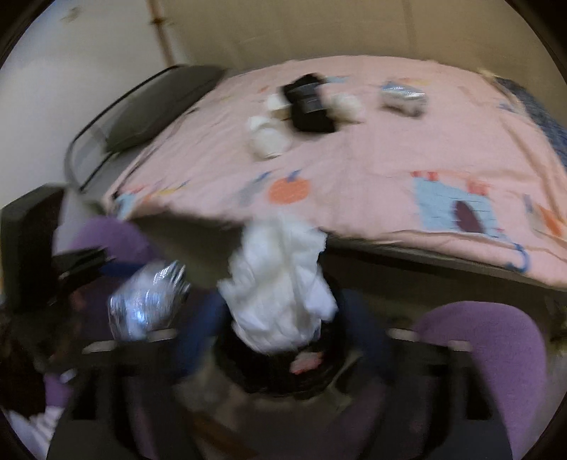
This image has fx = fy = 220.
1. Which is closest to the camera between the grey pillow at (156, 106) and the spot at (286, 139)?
spot at (286, 139)
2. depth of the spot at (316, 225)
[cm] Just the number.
20.1
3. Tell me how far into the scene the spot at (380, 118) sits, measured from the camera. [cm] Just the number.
29.4
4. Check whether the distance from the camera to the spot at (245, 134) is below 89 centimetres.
Yes
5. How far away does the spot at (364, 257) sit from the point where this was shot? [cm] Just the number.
21.2
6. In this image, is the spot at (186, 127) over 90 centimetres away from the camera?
No
